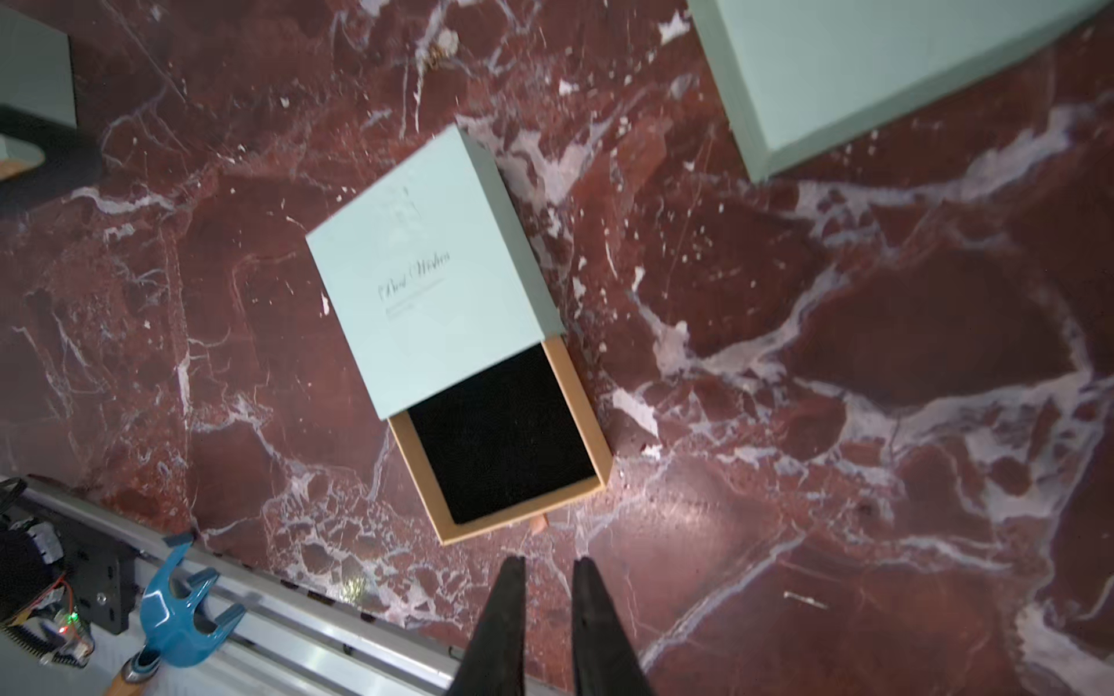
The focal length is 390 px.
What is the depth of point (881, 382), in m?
0.159
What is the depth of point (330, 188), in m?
0.229
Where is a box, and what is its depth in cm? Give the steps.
Position in the image: (435, 283)
Edges: (387, 174), (531, 515)
Span in the image = sqrt((531 - 387)**2 + (515 - 174)**2) = 370 px
Physical span ~ 15.8 cm
Depth = focal length * physical span / span in the image = 390 * 15.8 / 370 = 16.7 cm
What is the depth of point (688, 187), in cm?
17.3
